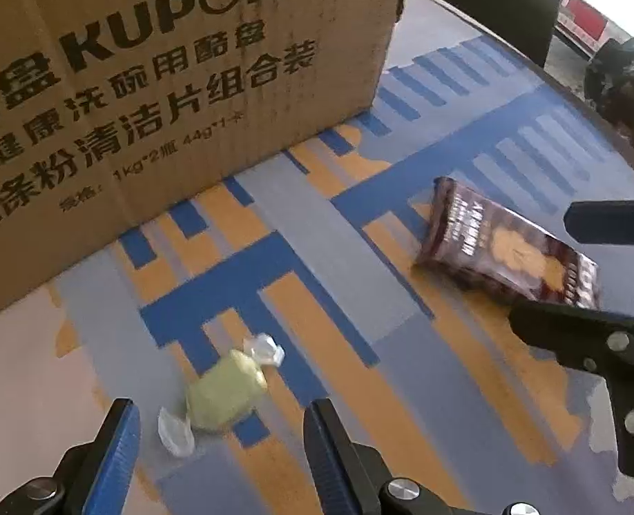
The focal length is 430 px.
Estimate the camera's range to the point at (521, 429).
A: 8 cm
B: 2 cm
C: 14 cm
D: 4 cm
C
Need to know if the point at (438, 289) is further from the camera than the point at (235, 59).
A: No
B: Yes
B
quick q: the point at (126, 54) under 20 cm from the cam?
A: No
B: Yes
B
